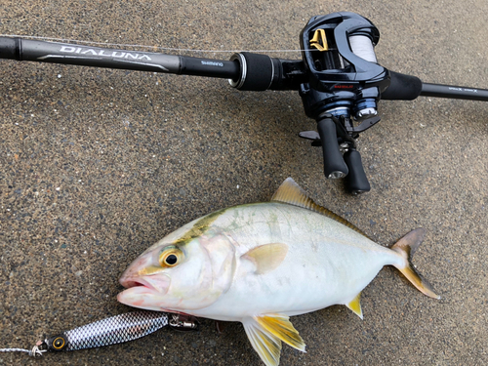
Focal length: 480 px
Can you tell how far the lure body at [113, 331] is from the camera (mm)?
352 millimeters
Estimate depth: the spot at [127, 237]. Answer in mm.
390 millimeters
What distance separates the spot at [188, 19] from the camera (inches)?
19.2 inches
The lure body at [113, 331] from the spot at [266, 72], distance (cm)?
24.6 centimeters
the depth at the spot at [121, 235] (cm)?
39.0 centimeters
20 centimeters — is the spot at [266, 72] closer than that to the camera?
no
